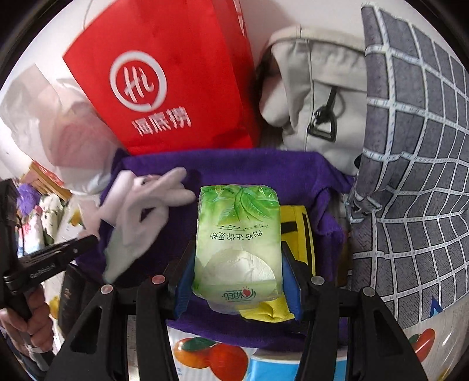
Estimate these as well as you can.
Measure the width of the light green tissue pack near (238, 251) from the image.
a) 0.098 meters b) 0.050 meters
b

